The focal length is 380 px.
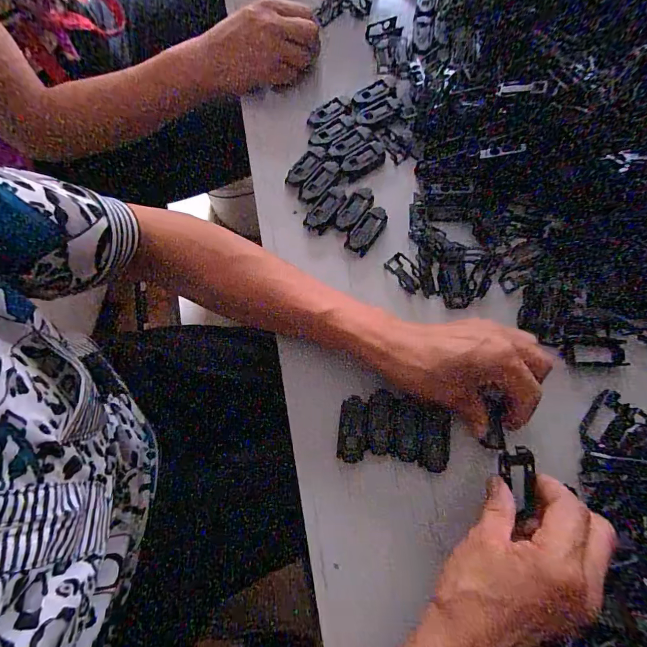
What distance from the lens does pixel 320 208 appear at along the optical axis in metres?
0.364

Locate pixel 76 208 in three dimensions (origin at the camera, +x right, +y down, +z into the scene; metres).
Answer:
(-0.159, -0.074, 0.242)

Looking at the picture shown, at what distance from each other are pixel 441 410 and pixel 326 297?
12.7 cm

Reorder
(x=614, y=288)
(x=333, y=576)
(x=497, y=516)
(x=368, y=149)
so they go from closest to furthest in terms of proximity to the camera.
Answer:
1. (x=497, y=516)
2. (x=333, y=576)
3. (x=614, y=288)
4. (x=368, y=149)

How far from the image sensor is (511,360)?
25.5 cm

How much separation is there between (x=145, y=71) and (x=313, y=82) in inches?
6.99

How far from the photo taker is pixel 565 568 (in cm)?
20.0

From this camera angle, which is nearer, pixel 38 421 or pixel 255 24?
pixel 38 421

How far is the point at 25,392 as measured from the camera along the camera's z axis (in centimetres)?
21.4

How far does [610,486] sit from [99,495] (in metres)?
0.371

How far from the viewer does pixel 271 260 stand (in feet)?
0.981

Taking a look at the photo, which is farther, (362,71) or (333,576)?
(362,71)

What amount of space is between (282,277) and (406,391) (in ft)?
0.445

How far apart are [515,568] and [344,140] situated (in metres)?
0.375

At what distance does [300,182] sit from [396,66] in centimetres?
18.1

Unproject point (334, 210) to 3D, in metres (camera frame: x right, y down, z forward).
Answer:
(0.011, -0.109, 0.362)

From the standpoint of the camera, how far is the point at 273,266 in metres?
0.296

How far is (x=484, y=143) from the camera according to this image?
0.351m

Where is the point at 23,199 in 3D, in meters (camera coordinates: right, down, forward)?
(-0.174, -0.072, 0.219)

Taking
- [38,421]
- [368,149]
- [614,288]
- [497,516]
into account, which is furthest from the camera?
[368,149]

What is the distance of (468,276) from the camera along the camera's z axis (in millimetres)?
345

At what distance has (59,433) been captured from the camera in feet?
0.735

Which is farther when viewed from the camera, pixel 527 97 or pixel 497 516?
pixel 527 97
